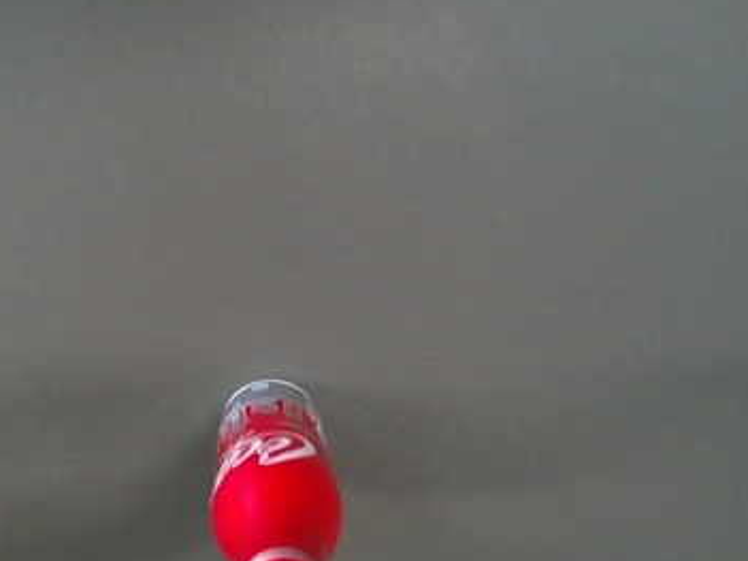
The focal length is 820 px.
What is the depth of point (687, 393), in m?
0.416
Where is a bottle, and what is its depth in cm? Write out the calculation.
Position in the image: (278, 498)
Edge pixels: (212, 519), (339, 519)
Apparent span = 339 - 212 = 127 px
True span ≈ 4.5 cm
Distance = focal length × true span / apparent span = 820 × 4.5 / 127 = 29.1 cm
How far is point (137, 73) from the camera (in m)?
0.376
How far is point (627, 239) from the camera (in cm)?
39.8
